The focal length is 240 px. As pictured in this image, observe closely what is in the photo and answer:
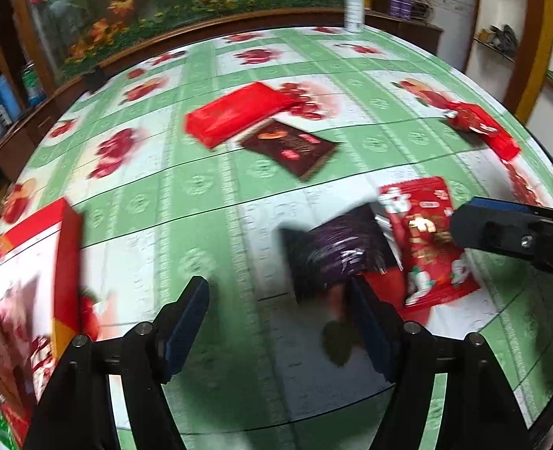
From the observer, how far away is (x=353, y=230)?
13.2cm

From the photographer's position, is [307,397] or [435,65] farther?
[435,65]

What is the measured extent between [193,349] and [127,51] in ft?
4.338

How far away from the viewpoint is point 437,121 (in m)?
0.206

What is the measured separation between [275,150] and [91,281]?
0.169m

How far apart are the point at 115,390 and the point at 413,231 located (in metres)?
0.195

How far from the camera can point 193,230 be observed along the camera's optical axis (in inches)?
6.01

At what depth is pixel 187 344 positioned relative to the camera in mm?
84

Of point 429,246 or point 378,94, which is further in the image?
point 378,94

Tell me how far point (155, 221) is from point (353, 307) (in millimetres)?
141

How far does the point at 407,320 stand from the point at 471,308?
0.048m

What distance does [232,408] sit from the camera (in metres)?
0.093

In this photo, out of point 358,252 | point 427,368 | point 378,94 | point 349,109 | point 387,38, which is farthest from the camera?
point 387,38

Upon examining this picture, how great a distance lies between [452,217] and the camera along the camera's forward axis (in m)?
0.088

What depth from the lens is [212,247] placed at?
0.474 ft

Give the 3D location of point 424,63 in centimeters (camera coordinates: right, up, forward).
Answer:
(28.2, 30.4, 31.9)

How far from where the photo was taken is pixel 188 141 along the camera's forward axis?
0.209 meters

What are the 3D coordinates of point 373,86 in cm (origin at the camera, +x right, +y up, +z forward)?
(12.4, 17.5, 25.3)

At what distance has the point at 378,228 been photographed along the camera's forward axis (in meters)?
0.128

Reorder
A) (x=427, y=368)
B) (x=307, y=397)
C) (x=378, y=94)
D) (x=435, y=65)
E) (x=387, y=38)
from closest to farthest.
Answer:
1. (x=427, y=368)
2. (x=307, y=397)
3. (x=378, y=94)
4. (x=435, y=65)
5. (x=387, y=38)

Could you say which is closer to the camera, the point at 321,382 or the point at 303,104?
the point at 321,382

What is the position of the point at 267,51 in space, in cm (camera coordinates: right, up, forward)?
(-1.7, 31.0, 35.4)

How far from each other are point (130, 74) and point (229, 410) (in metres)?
0.626
